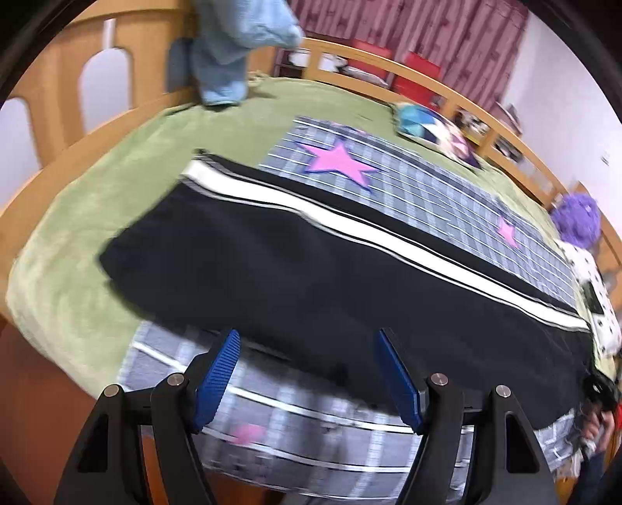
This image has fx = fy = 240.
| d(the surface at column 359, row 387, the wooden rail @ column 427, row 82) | 118.2 centimeters. |
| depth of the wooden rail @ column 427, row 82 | 71.3 centimeters. |
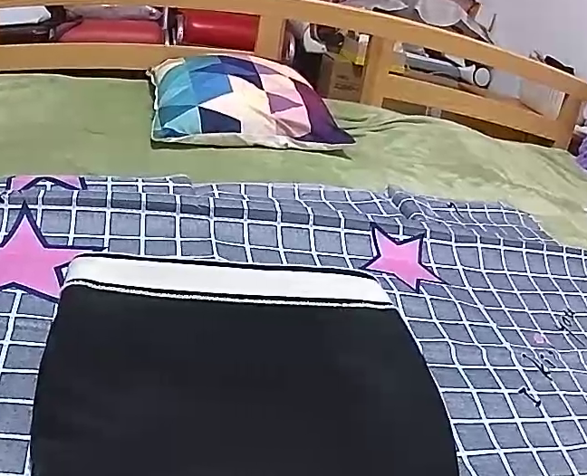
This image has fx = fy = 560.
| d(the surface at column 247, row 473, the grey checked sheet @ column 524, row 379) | 38.5 centimeters. |
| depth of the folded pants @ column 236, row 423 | 38.2 centimeters. |
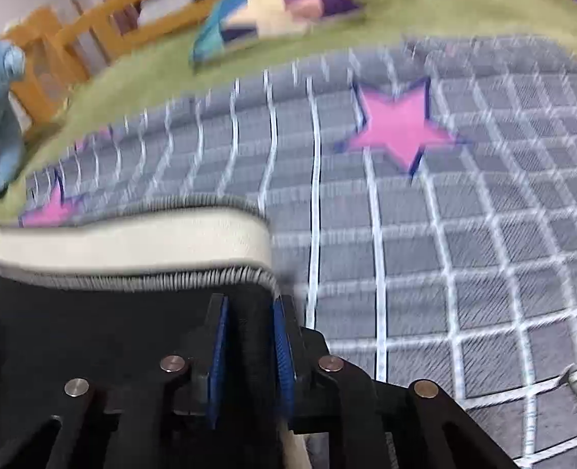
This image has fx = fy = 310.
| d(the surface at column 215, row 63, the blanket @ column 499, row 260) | 57.6 centimeters. |
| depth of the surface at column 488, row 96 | 24.3 centimeters. |
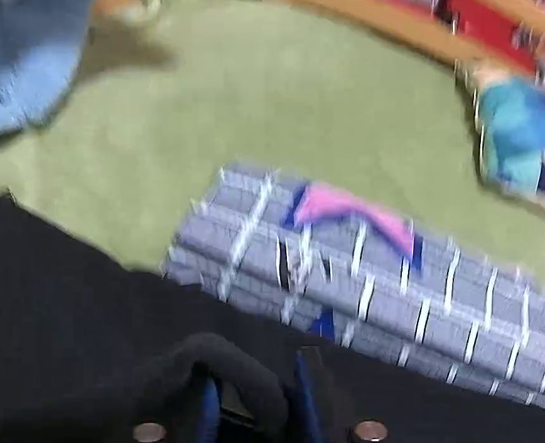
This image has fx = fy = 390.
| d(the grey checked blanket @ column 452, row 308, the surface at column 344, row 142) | 23.7 centimeters. |
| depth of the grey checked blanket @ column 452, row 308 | 25.0 centimeters. |
